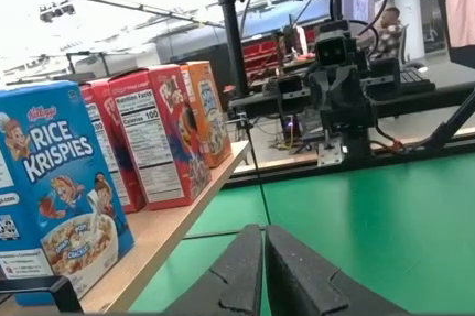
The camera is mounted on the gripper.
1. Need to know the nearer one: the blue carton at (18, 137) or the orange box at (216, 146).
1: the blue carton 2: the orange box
1: the blue carton
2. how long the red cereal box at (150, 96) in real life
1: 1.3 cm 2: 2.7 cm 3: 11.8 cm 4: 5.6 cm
3: 11.8 cm
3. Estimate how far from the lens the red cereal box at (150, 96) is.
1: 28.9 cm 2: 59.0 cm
1: 28.9 cm
